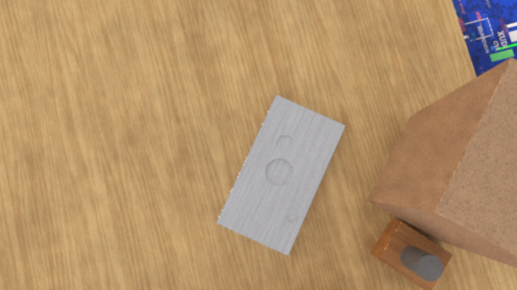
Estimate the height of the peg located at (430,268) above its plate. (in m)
0.058
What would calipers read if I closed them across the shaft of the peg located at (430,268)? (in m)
0.023
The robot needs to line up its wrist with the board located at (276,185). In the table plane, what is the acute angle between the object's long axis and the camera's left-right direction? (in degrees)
65
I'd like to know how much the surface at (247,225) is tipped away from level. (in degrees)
0
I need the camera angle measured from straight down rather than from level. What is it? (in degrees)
7
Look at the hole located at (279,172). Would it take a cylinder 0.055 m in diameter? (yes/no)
No.
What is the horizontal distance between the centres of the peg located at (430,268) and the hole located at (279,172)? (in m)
0.160
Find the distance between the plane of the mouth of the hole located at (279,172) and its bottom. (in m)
0.007
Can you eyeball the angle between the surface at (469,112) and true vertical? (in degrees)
0
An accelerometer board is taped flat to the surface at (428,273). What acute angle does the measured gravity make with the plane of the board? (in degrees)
90
